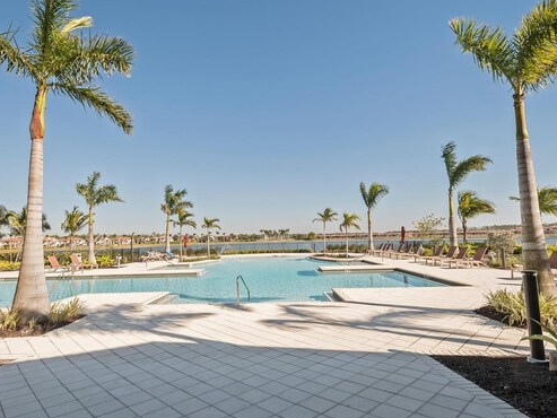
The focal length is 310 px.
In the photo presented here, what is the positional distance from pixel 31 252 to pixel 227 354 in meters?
4.65

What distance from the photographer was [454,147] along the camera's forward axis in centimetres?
1893

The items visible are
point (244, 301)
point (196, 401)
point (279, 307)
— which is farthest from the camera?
point (244, 301)

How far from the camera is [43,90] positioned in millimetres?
6394

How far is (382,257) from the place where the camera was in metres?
22.3

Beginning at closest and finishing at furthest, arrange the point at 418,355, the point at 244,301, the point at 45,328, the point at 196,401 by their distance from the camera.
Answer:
the point at 196,401
the point at 418,355
the point at 45,328
the point at 244,301

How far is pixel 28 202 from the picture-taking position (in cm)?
608

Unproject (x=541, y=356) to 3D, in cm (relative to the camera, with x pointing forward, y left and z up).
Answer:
(403, -323, -183)

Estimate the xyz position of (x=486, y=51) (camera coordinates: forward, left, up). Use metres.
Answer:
(6.90, -4.33, 3.29)

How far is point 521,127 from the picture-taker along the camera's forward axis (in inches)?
265

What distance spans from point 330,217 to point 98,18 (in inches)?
1082

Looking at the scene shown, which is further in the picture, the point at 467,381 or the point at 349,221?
the point at 349,221

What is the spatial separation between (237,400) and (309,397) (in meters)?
0.74

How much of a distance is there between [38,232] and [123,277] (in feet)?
32.8

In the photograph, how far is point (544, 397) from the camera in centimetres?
316

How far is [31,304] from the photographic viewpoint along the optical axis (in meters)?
5.83

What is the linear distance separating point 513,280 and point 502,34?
318 inches

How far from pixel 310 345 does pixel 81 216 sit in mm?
23760

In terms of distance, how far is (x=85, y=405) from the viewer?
3.06 m

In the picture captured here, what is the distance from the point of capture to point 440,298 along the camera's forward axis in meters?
8.47

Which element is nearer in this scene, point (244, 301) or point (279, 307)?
point (279, 307)

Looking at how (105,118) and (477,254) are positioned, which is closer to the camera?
(105,118)

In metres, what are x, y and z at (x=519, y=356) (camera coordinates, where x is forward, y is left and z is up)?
(4.35, -3.20, -1.98)
